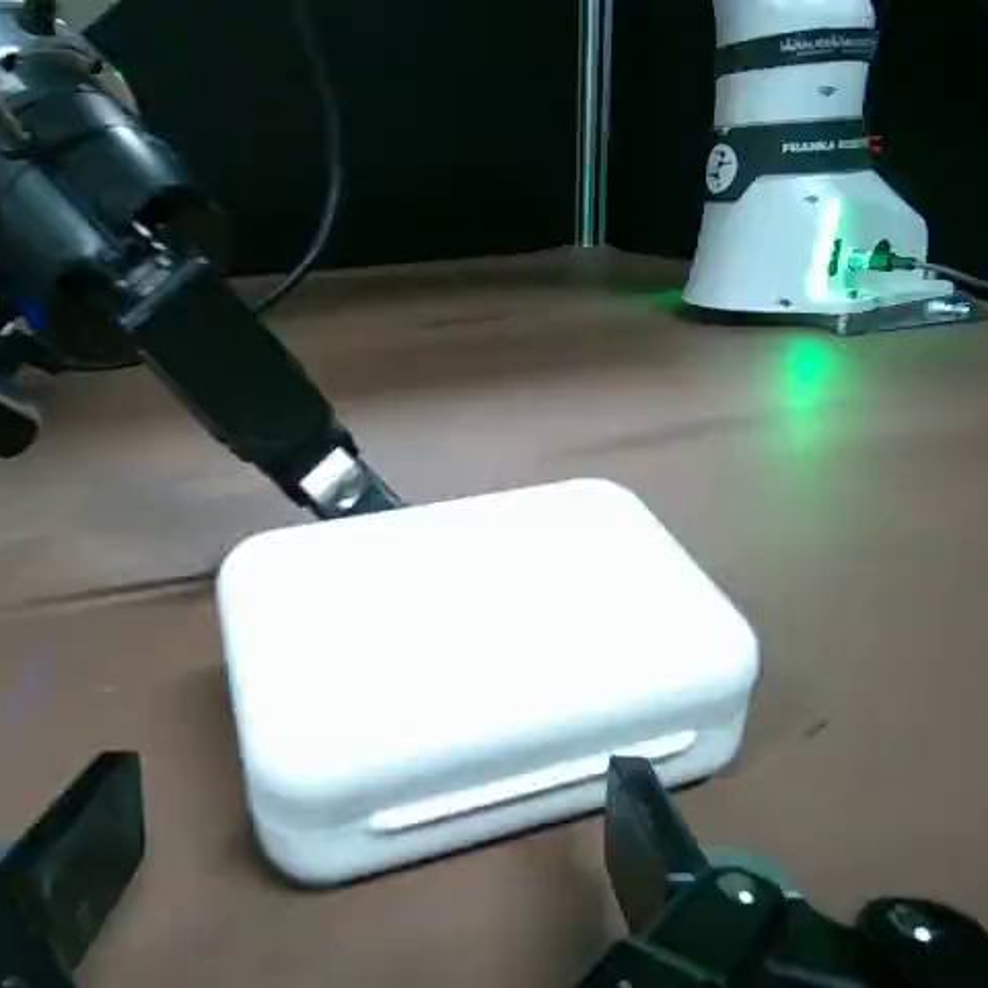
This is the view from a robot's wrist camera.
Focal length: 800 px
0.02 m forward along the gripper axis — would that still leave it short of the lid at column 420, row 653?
No.
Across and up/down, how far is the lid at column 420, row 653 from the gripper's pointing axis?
Right by 0.008 m / up by 0.020 m.
